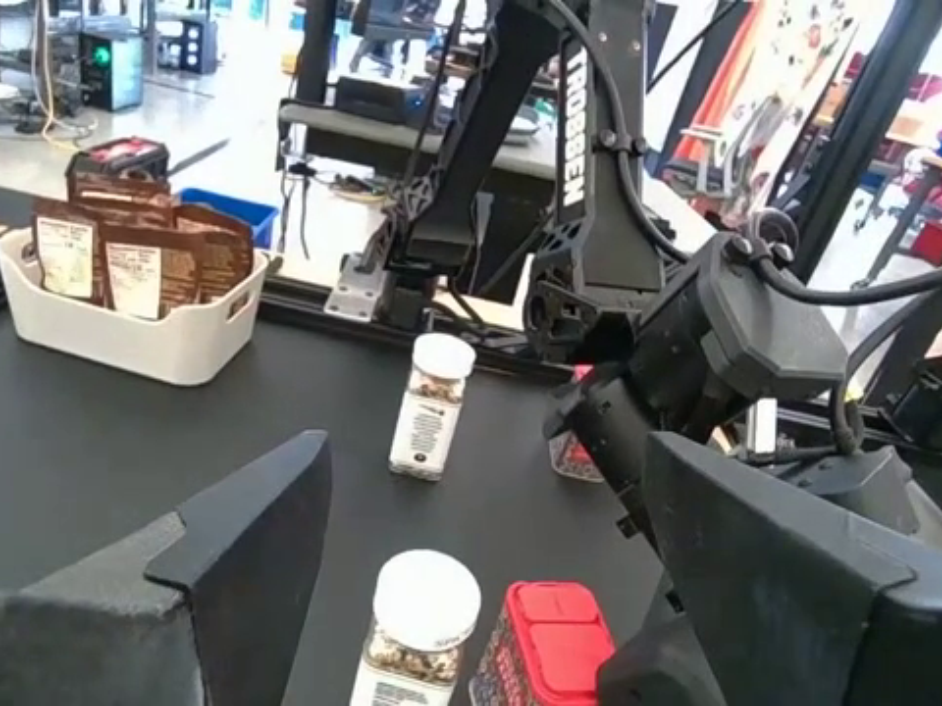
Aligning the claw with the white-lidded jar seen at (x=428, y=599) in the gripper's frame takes 10 millimetres to the left and 132 millimetres down.
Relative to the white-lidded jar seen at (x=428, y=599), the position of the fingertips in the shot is higher.
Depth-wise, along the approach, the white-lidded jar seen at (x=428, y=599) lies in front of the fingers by 122 millimetres.
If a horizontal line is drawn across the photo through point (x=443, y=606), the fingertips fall above it.
